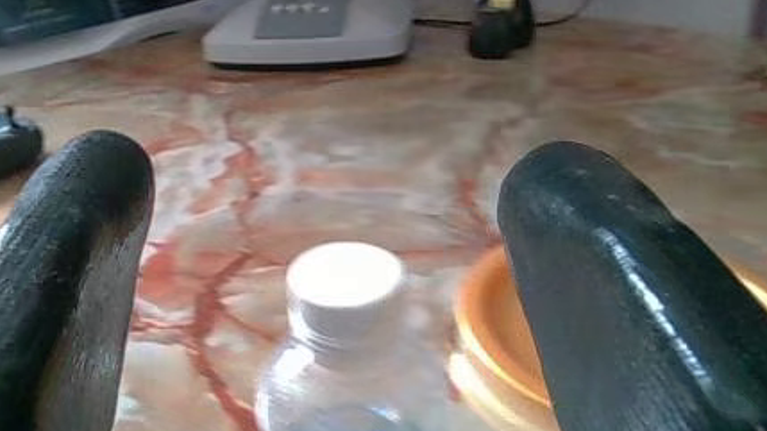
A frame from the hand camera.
A grasp on the white cap at [345, 285] requires a jaw opening of about 25 mm.
